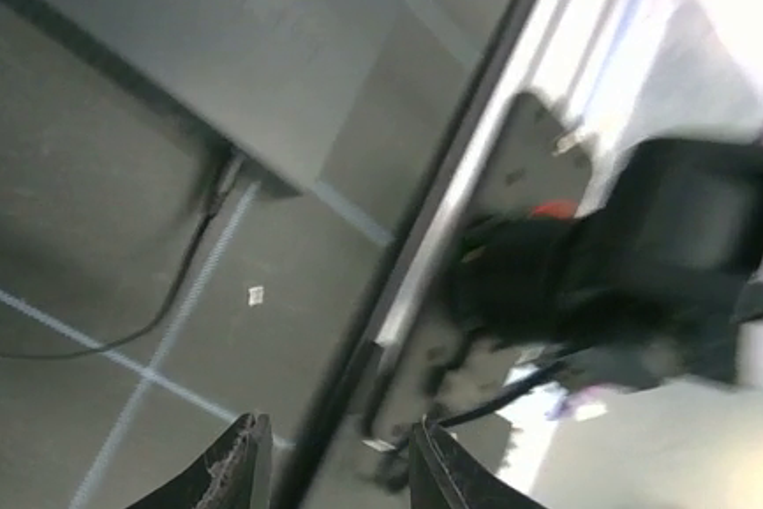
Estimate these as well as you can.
Please estimate how far the dark grey metal box-shaped switch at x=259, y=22 lies ahead of the gripper tips along its pointing axis.

Around 17.2 cm

Looking at this frame, should the TCP go left to align with the dark grey metal box-shaped switch? Reply YES or NO.

YES

